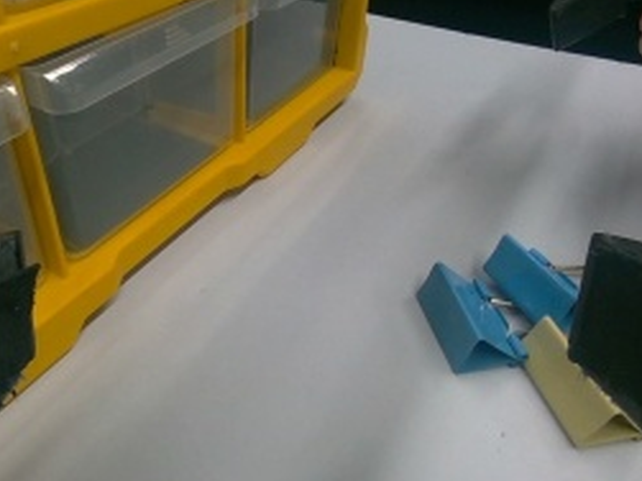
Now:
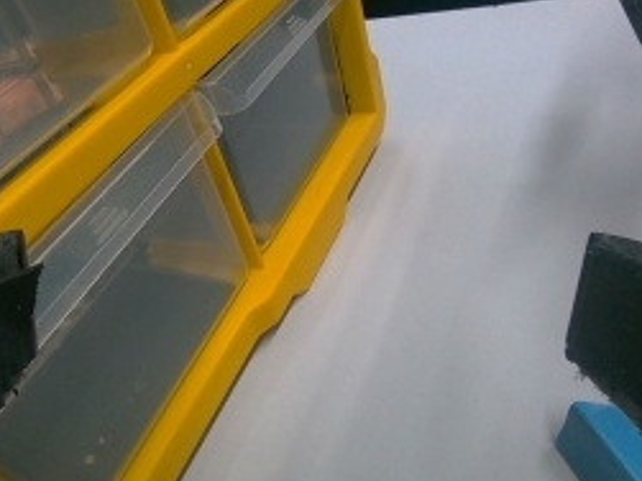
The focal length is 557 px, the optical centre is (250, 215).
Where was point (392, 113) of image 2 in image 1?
[364, 78]
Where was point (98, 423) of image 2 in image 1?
[112, 186]
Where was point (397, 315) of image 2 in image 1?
[331, 206]
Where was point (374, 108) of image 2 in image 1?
[354, 68]
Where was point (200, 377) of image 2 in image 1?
[182, 195]
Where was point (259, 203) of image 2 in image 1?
[256, 94]
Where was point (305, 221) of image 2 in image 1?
[282, 124]
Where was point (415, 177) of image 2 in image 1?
[369, 128]
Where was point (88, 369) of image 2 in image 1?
[120, 143]
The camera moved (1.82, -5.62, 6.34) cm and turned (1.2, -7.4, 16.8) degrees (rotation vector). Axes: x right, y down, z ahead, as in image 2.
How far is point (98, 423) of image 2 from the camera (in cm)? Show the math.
In image 1: (112, 186)
Lens distortion: small
With the camera's turn undone = (112, 186) rotated by (-1.2, 7.4, -16.8) degrees = (185, 228)
Shift in y = 228 − 423 = -195 px
Pixels from centre = 228 − 215 = 13 px
Depth = (focal length × move down − pixels from centre × move ahead) / shift = (557 × (-5.62) − 13 × 6.34) / (-195) = (-3130.34 − 82.42) / (-195) = -3212.76 / (-195) = 16.5 cm
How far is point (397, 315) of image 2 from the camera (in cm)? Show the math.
In image 1: (331, 206)
Lens distortion: small
With the camera's turn undone = (331, 206) rotated by (-1.2, 7.4, -16.8) degrees = (401, 183)
Shift in y = 183 − 315 = -132 px
Pixels from centre = 183 − 215 = -32 px
Depth = (focal length × move down − pixels from centre × move ahead) / shift = (557 × (-5.62) − (-32) × 6.34) / (-132) = (-3130.34 − (-202.88)) / (-132) = -2927.46 / (-132) = 22.2 cm
